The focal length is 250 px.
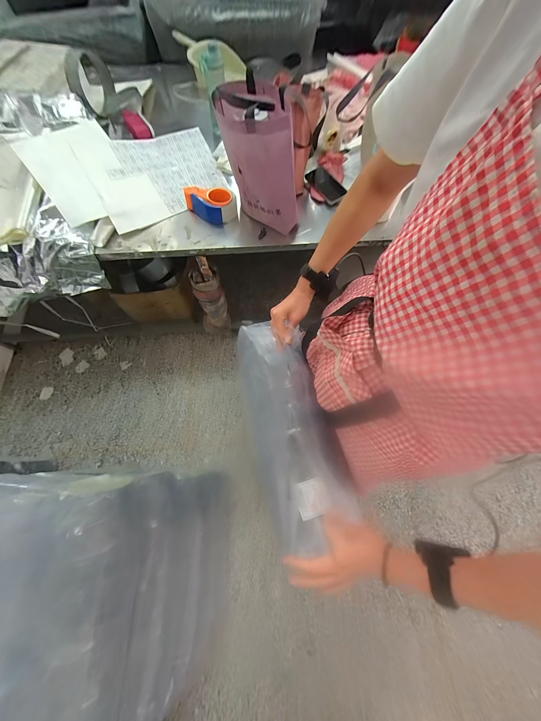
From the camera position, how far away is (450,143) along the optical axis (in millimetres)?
197

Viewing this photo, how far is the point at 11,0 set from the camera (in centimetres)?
118.5

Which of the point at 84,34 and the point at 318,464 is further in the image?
the point at 84,34

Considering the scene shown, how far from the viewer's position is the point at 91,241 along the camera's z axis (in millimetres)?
778

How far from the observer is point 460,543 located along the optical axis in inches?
40.82

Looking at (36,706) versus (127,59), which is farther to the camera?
(127,59)

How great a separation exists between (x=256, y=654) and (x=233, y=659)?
0.084 metres

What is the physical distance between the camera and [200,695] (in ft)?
2.916

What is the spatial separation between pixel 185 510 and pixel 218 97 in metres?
1.097

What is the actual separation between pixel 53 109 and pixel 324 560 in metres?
1.557

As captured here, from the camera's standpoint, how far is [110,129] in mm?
1059

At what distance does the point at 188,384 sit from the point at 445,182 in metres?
1.278

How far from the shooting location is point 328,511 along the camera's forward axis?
489mm

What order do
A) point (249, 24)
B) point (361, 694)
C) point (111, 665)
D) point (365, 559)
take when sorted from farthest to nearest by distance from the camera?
1. point (249, 24)
2. point (361, 694)
3. point (111, 665)
4. point (365, 559)

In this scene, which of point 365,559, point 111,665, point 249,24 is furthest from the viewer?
point 249,24

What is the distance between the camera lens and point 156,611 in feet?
2.020

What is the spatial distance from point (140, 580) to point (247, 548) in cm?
58.1

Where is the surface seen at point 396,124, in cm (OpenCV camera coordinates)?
(11.8, -22.1, 23.7)

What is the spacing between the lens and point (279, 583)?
102.0cm

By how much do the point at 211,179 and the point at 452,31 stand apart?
0.930 meters

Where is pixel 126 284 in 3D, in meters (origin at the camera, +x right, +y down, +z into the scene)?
(-0.718, -0.378, 1.263)

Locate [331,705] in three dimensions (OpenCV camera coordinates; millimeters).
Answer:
(216, 1227, 895)

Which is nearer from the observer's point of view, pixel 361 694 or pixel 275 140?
pixel 275 140
